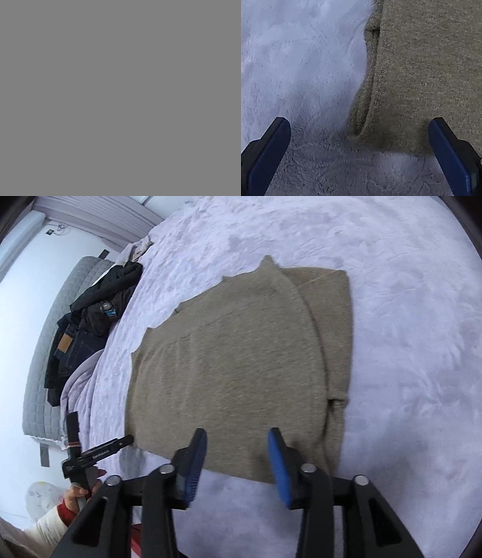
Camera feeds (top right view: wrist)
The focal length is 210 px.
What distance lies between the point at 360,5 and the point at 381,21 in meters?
0.03

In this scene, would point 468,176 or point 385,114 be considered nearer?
point 468,176

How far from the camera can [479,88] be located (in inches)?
5.65

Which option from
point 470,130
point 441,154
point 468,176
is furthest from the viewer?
point 470,130

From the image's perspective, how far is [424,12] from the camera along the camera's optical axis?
144mm

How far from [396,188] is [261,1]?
0.20 metres

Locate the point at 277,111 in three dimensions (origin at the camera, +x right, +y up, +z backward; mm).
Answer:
(-65, -12, -153)

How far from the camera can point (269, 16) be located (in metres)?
0.15

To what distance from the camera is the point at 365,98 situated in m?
0.15

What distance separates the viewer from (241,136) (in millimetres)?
152

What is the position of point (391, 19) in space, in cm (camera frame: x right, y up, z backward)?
(2.3, 5.7, -14.4)

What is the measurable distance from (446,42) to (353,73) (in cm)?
7.5

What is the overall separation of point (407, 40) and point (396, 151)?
3.26 inches

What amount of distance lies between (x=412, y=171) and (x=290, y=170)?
9.5 centimetres

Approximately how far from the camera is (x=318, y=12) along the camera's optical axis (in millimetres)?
154

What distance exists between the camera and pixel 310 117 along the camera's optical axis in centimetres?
15.3

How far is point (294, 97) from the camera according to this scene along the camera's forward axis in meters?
0.15

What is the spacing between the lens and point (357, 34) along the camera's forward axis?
0.15 meters

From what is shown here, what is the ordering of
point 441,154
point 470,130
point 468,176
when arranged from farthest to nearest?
point 470,130 → point 441,154 → point 468,176

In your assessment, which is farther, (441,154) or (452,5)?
(452,5)

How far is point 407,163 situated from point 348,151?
0.05m

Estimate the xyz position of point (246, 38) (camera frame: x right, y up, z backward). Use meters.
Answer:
(-0.100, 0.048, -0.153)
